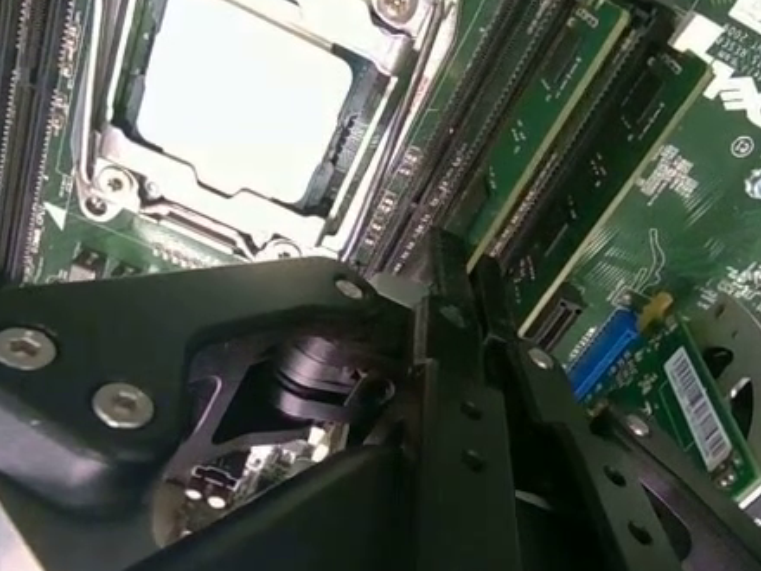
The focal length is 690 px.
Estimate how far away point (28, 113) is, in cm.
16.7
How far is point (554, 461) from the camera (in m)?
0.101
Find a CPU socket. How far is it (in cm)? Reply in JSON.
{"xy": [256, 87], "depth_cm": 15.5}
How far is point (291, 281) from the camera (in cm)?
11.1
